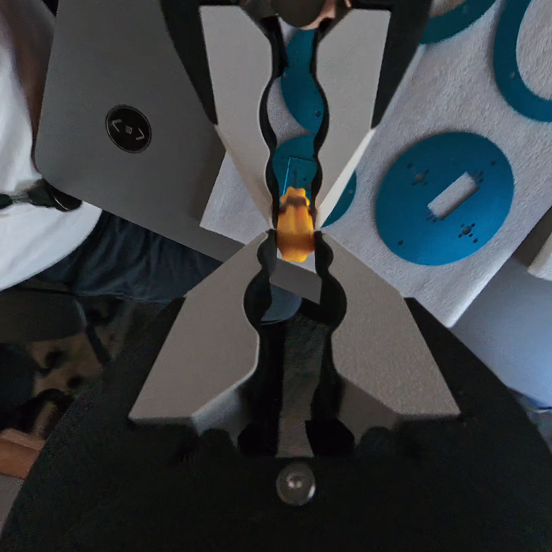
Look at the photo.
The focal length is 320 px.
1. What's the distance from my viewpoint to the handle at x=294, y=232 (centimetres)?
Approx. 13.8 cm.
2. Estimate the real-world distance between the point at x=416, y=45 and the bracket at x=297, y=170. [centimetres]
Approx. 15.6 cm.
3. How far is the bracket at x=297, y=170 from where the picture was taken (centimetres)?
Approx. 26.1 cm.
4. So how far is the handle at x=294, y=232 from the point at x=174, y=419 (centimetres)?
Approx. 9.0 cm.
